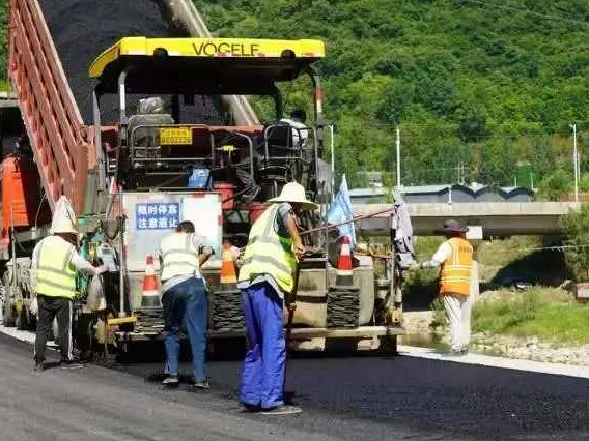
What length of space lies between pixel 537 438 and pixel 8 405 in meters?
4.23

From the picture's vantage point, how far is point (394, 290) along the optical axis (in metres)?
14.8

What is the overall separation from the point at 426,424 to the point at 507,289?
49225mm

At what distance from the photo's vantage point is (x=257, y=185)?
1506 cm

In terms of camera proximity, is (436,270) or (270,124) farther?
(436,270)

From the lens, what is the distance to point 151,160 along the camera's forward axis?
1445 centimetres

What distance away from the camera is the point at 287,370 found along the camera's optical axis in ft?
43.8

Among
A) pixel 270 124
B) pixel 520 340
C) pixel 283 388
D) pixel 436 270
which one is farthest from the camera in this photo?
pixel 436 270

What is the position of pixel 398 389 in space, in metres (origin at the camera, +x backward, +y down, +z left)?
(-11.29, 1.28, -0.79)

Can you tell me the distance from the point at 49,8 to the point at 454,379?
10244 mm

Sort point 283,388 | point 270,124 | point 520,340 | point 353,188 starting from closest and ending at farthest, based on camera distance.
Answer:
1. point 283,388
2. point 270,124
3. point 520,340
4. point 353,188

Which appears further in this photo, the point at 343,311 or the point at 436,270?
the point at 436,270

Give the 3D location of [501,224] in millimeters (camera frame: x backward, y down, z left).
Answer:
(-58946, 143, -8166)

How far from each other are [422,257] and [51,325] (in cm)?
4758

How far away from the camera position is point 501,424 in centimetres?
886

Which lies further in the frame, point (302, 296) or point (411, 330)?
point (411, 330)

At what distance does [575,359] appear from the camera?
2145 cm

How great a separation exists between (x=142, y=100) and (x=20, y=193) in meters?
4.86

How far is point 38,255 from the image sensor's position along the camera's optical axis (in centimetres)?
1475

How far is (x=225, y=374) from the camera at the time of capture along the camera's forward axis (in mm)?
13235

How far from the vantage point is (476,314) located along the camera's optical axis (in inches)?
1394

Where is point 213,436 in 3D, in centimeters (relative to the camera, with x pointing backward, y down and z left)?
(-877, 127, 48)

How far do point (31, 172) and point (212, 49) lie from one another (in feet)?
16.8
